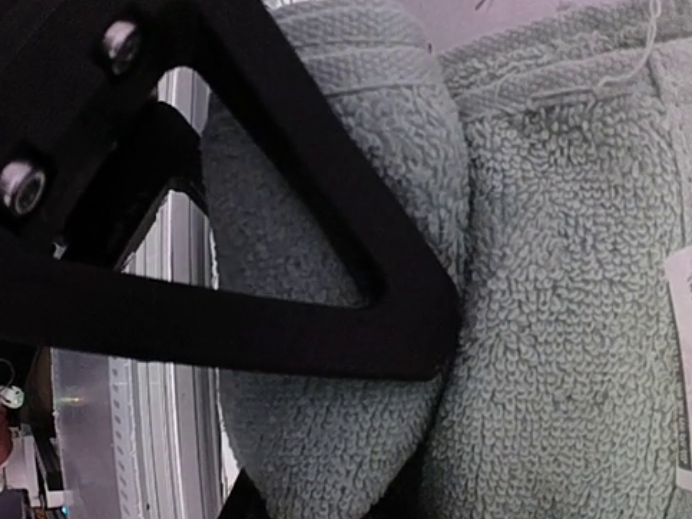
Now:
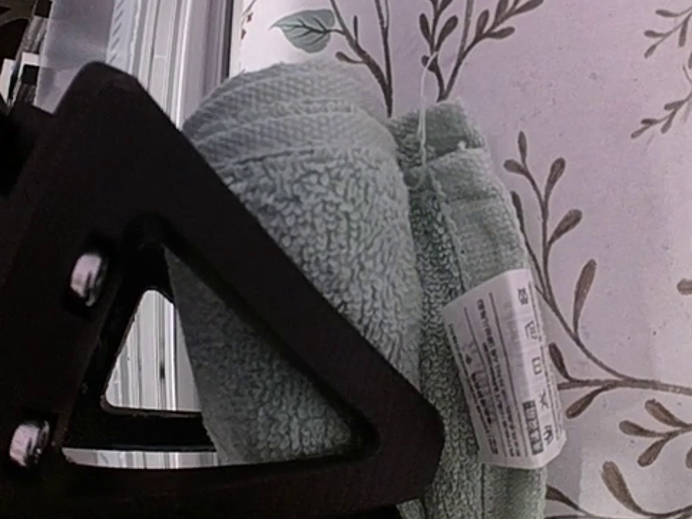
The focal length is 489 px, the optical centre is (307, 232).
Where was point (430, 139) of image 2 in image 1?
moved
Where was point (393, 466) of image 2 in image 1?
moved
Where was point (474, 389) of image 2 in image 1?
moved
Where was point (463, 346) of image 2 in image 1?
moved
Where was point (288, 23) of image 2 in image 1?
hidden
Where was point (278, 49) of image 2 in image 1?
hidden
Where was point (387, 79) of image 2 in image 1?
hidden
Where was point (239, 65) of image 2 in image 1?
hidden
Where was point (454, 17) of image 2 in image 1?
out of view
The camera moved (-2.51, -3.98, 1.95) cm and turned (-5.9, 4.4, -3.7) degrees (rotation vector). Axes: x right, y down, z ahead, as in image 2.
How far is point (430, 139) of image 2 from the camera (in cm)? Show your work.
Match in image 1: it moved, so can't triangulate
Estimated depth ≈ 10.2 cm
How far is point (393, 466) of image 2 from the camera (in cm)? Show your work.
Match in image 1: it moved, so can't triangulate
Estimated depth ≈ 7.3 cm
